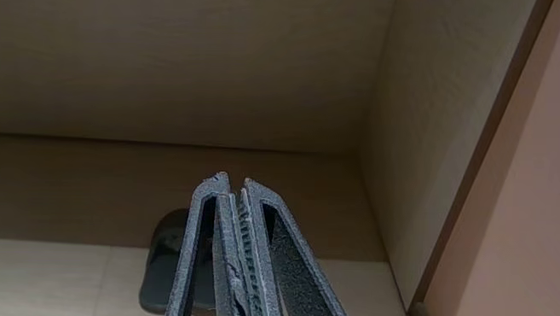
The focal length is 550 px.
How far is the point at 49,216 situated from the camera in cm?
108.2

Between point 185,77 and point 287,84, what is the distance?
23.6cm

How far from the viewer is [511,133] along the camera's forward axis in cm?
75.8

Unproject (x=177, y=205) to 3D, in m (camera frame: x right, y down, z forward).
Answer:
(-0.222, 0.102, 1.164)

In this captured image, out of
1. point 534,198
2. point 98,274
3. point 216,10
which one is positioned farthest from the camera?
point 216,10

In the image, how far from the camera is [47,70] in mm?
1237

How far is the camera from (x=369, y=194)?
4.153ft

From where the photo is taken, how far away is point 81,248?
3.350ft

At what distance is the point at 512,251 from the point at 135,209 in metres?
0.722

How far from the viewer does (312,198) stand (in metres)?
1.254

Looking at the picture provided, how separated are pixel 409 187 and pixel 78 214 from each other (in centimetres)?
65.6

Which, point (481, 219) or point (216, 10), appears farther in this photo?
point (216, 10)

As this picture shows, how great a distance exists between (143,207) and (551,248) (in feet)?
2.537

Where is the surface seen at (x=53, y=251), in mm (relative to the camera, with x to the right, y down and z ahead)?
(-438, 179, 1001)

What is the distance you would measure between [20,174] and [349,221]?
74.1 centimetres

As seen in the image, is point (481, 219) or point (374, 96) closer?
point (481, 219)

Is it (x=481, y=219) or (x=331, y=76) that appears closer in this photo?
(x=481, y=219)

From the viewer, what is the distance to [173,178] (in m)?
1.246

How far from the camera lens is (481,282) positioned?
2.586 feet

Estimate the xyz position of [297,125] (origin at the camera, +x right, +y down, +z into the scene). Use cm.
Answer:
(3.7, -7.6, 136.8)

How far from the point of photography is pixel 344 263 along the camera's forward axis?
3.581 ft

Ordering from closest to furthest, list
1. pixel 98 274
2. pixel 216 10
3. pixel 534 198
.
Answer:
pixel 534 198, pixel 98 274, pixel 216 10

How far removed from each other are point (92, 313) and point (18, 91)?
2.083 feet
